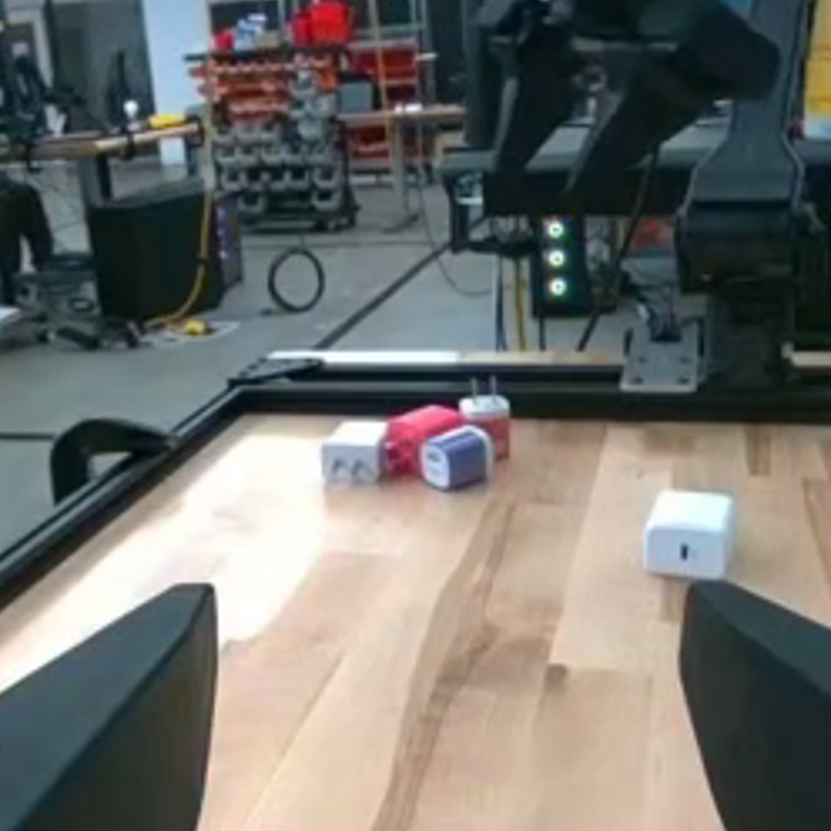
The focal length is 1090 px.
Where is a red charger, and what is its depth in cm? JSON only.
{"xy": [433, 420], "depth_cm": 68.2}
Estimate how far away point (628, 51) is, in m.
0.51
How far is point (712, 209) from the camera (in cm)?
69.1
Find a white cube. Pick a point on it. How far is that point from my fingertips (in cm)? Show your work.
Where the fingertips would meet: pixel (458, 622), depth ~ 11.0 cm
White cube: pixel (695, 517), depth ~ 52.1 cm
Forward = object depth - fingertip depth = 52.1 - 11.0 = 41.1 cm
Right of the fingertips ~ 15.2 cm
Down from the fingertips ~ 2.2 cm
Total distance = sqrt(forward**2 + right**2 + down**2) = sqrt(41.1**2 + 15.2**2 + 2.2**2) = 43.9 cm
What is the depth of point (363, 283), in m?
4.93
